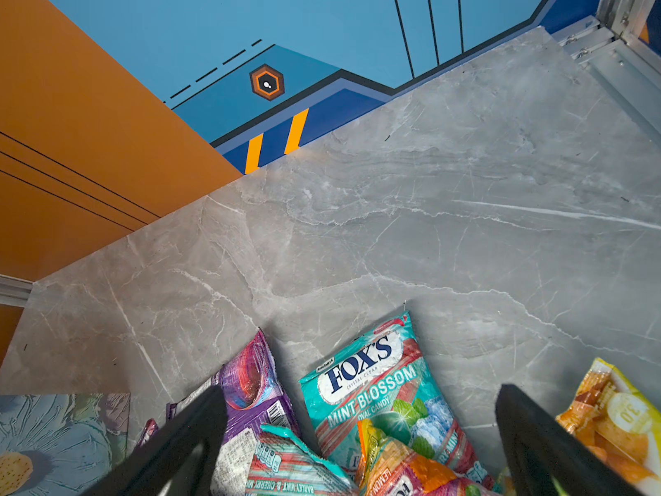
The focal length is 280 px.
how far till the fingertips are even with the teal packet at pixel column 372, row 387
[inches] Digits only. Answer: 4
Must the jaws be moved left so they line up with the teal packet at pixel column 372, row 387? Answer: no
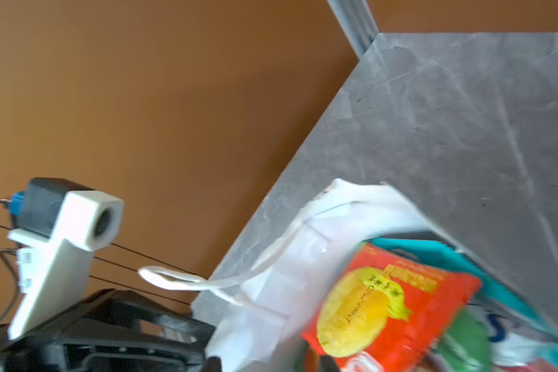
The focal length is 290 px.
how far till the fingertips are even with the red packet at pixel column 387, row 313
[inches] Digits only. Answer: 3
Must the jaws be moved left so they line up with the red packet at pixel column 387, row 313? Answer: no
